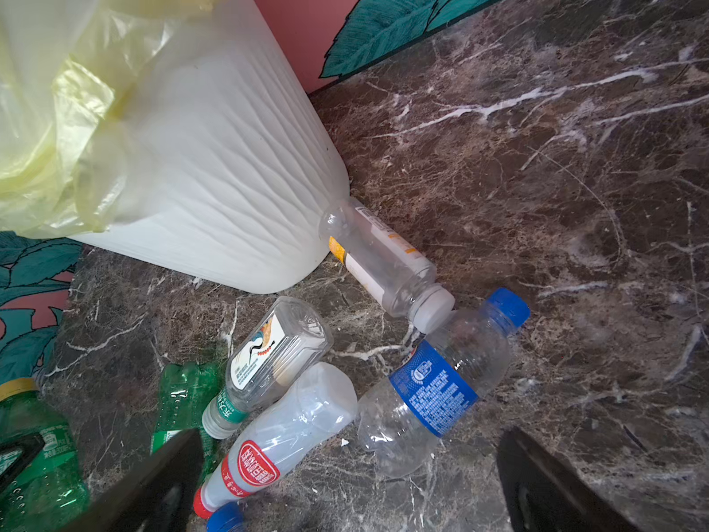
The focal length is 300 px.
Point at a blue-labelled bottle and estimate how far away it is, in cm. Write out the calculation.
Pixel: (411, 407)
Endpoints: (371, 451), (522, 300)
Span in the image = √((522 - 371)² + (451 - 300)²) = 214 px
True span ≈ 15.3 cm
Depth = focal length · true span / span in the image = 300 · 15.3 / 214 = 21.4 cm
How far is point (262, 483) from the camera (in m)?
0.27
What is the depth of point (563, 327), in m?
0.24
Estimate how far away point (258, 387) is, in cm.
27.9
